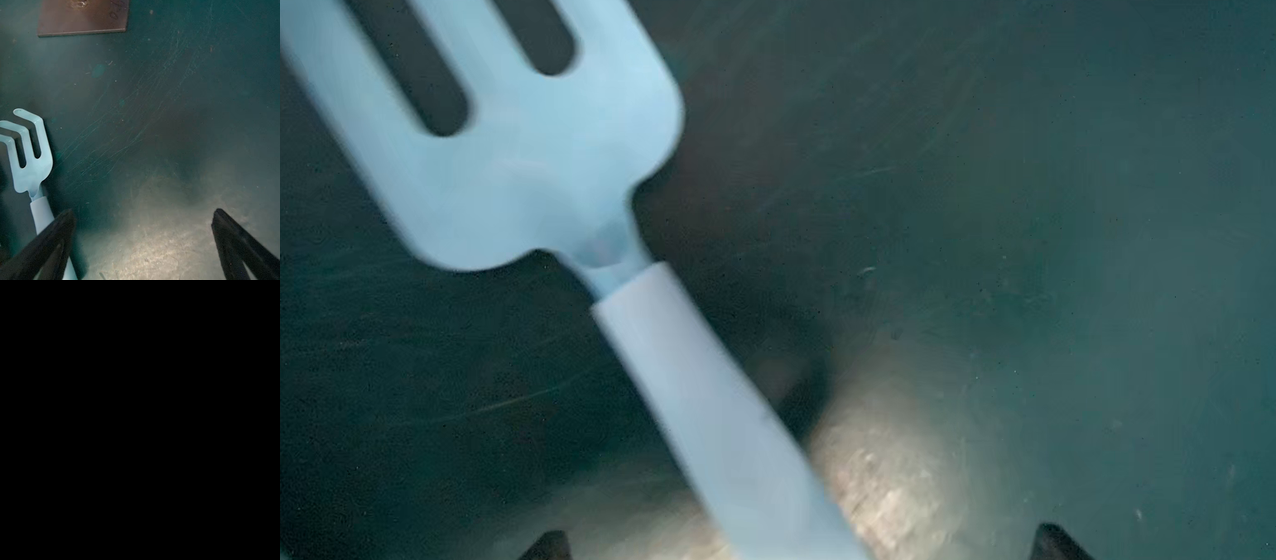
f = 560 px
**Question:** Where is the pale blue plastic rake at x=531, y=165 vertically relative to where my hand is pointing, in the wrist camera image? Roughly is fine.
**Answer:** 4 centimeters up

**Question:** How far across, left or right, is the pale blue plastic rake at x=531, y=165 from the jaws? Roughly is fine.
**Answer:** 6 centimeters left

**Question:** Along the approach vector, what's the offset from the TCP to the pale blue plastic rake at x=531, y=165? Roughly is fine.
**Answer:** 6 centimeters

